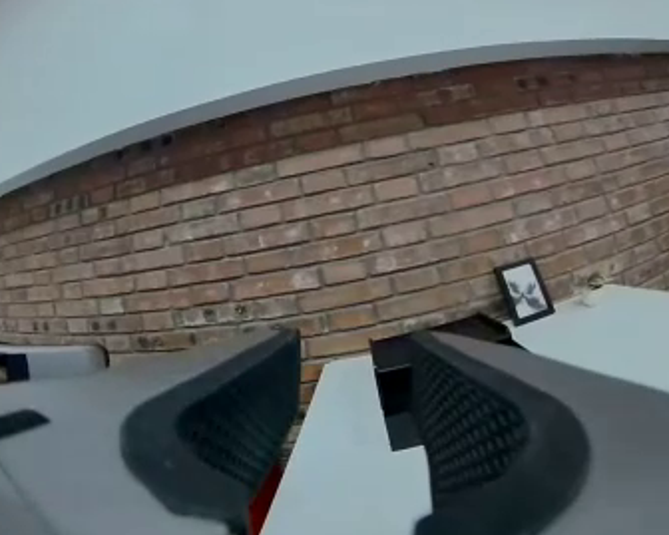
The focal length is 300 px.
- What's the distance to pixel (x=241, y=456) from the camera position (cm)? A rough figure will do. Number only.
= 9
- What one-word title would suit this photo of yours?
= Bricks
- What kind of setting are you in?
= I am indoors, facing a brick wall with white surfaces in front of it.
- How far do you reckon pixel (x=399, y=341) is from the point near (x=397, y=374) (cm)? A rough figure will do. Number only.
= 12
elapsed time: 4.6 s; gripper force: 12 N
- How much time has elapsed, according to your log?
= The elapsed time is 4.6 s.
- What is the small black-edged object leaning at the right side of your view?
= It is a small picture in a black frame.
